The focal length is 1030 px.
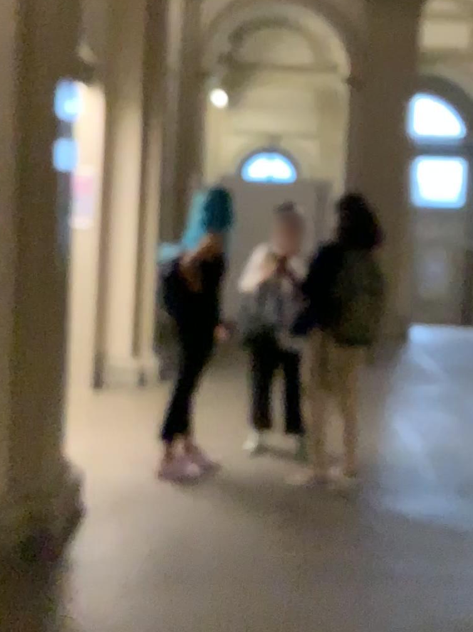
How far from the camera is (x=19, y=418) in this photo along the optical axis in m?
4.66

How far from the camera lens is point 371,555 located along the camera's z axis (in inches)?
182

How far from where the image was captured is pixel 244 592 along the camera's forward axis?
13.7 ft

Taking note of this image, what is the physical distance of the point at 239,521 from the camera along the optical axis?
5008 millimetres

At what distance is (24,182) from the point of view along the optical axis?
14.7 ft

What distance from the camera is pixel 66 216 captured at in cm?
475
